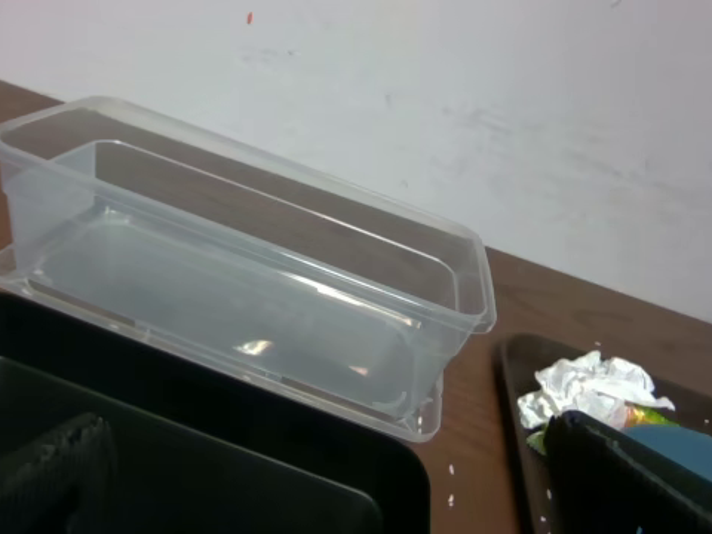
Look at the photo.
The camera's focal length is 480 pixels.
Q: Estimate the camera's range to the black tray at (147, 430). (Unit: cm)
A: About 26.1 cm
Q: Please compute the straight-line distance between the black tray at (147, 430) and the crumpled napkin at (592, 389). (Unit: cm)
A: About 32.5 cm
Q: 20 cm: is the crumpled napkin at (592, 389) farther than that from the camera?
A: Yes
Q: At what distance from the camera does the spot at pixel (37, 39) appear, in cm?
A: About 55.3 cm
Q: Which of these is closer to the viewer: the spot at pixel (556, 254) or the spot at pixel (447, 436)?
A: The spot at pixel (447, 436)
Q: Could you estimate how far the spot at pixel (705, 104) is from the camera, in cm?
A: About 53.3 cm
